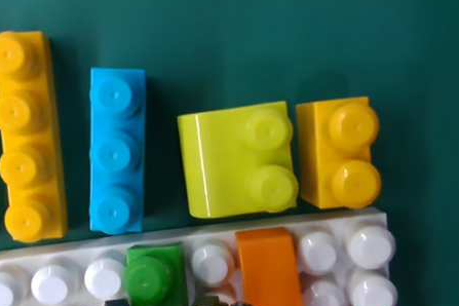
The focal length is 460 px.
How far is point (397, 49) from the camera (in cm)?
30.3
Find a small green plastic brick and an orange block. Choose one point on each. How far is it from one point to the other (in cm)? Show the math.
Small green plastic brick: pixel (156, 284), depth: about 26.6 cm
Orange block: pixel (266, 249), depth: about 27.8 cm
Offset across the image: about 6.8 cm
Depth offset = 27.8 - 26.6 = 1.2 cm
Distance = sqrt(offset across the image^2 + depth offset^2) = sqrt(6.8^2 + 1.2^2) = 6.9 cm
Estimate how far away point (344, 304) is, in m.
0.299
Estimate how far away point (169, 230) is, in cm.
31.4
